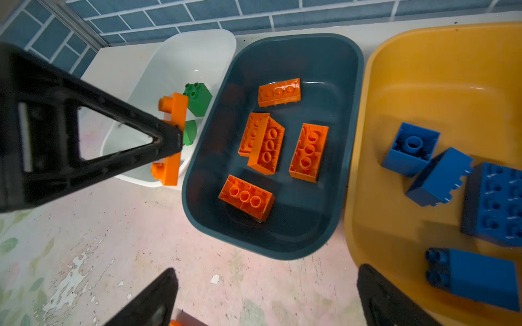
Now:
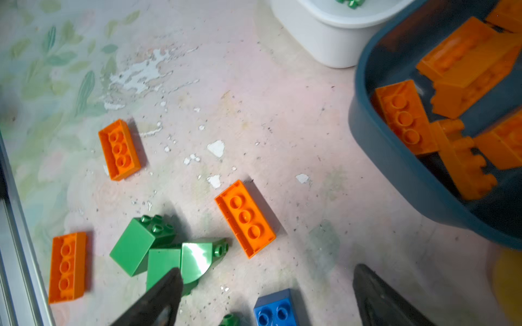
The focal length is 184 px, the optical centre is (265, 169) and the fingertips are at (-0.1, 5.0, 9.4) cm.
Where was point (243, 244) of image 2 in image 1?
out of view
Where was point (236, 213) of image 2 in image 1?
out of view
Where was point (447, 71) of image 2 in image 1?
[252, 146]
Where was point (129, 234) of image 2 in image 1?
out of view
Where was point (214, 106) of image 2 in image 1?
[132, 271]
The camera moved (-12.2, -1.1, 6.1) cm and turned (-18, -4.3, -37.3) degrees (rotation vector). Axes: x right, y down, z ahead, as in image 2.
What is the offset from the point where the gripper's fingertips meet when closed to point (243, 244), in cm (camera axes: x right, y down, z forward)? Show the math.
In image 1: out of view, so can't triangulate
Depth: about 17.4 cm
Right of the camera: about -2.0 cm
Down from the camera: about 6.6 cm
From the fingertips = (right, down, depth) - fingertips = (-2.0, 6.6, 17.4) - (-0.1, 5.0, 9.4) = (-1.9, 1.6, 8.0) cm
If I closed now, would that point be between the fingertips? no
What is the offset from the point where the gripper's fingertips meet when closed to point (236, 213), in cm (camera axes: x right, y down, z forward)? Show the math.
In image 1: out of view, so can't triangulate
Depth: about 18.5 cm
Right of the camera: about -2.9 cm
Down from the camera: about 4.1 cm
From the fingertips = (right, down, depth) - fingertips = (-2.9, 4.1, 18.5) - (-0.1, 5.0, 9.4) = (-2.8, -0.9, 9.1) cm
If I closed now, would that point be between the fingertips? no
